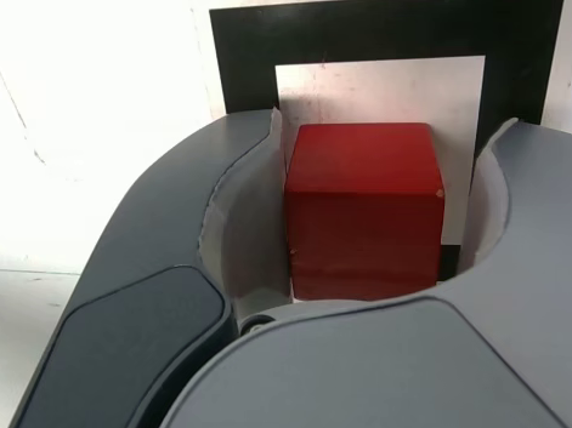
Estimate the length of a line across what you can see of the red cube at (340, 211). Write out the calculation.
Real size ~ 3.9 cm
Edges: (284, 212), (443, 210)
Size in pixels = sqrt((443 - 284)**2 + (212 - 210)**2) = 159 px
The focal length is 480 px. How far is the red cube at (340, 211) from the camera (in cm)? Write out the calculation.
Depth = focal length * real size / size in pixels = 480 * 3.9 / 159 = 11.8 cm
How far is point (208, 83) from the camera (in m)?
0.153
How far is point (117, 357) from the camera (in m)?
0.064
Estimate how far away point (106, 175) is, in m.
0.179
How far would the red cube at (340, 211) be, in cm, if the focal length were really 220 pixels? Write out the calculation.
Depth = focal length * real size / size in pixels = 220 * 3.9 / 159 = 5.4 cm
